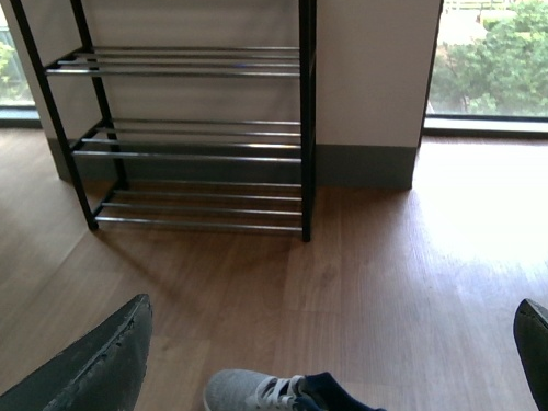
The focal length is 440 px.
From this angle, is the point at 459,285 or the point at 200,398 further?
the point at 459,285

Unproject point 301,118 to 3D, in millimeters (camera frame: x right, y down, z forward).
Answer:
(54, -165, 832)

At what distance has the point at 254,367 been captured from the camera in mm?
678

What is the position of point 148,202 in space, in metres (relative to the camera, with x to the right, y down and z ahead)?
(-0.308, -0.008, 1.093)

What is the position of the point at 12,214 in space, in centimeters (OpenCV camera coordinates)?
(-61.6, 2.1, 105.9)

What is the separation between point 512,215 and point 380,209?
0.311m

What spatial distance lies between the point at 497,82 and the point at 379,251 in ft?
2.549

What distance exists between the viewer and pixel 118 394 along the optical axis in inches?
3.31

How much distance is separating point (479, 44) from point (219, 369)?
1.165 meters

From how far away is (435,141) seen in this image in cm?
134.7

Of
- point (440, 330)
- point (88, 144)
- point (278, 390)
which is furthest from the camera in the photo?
point (88, 144)

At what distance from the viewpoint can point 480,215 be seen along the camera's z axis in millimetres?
1002

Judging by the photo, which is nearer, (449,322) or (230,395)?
(230,395)

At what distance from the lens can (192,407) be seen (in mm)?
628

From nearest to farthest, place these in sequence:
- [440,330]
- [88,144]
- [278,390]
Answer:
[278,390]
[440,330]
[88,144]

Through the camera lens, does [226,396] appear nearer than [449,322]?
Yes

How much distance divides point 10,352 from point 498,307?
0.831 m

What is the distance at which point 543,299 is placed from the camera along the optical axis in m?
0.768

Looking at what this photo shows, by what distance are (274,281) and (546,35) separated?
1.097 metres

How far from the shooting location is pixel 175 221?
101.0cm

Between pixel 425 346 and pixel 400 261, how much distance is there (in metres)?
0.214

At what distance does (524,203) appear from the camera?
3.421ft

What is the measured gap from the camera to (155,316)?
0.774 metres
